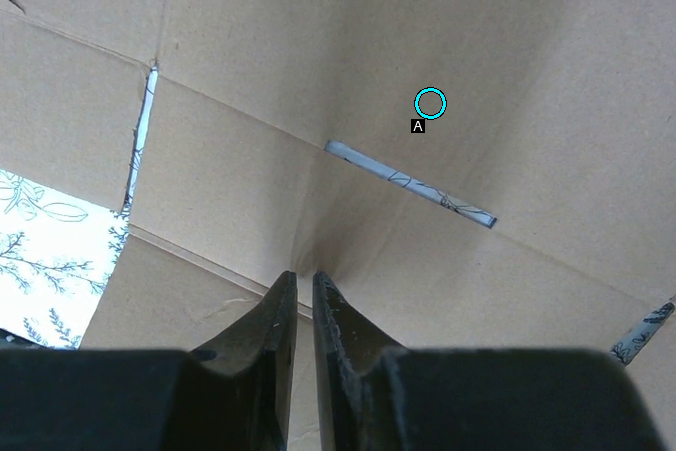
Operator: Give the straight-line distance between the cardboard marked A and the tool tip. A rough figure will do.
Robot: About 7 cm straight-line.
